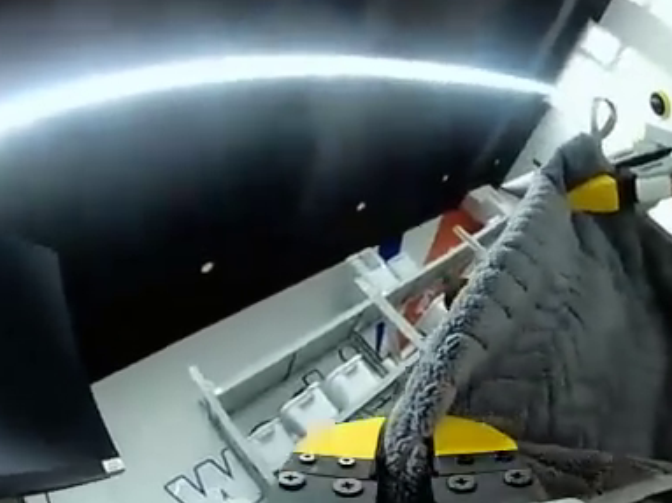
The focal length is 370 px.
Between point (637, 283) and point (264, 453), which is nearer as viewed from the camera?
point (637, 283)

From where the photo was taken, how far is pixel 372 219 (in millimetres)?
3919

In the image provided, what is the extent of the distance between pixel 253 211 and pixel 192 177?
633 millimetres

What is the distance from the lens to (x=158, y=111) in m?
1.72

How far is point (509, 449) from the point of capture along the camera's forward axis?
0.08 m

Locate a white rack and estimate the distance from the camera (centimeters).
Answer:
(357, 342), 326.6 centimeters

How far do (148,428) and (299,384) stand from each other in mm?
1272

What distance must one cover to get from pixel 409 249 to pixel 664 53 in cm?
474.6

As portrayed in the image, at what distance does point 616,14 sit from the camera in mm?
3450

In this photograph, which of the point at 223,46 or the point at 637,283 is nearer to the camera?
the point at 637,283

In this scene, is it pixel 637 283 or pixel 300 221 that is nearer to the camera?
pixel 637 283

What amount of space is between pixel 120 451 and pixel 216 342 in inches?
49.83

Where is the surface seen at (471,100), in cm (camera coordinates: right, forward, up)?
(138.0, 351.4, 161.4)

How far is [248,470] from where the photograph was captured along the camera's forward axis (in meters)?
2.27

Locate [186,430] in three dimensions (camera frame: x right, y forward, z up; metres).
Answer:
(-1.151, 2.364, -1.291)

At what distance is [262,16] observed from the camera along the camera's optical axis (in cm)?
172.1

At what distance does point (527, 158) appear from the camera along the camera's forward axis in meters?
5.62

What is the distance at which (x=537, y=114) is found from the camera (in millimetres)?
4976

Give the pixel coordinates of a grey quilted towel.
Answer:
[602, 342]
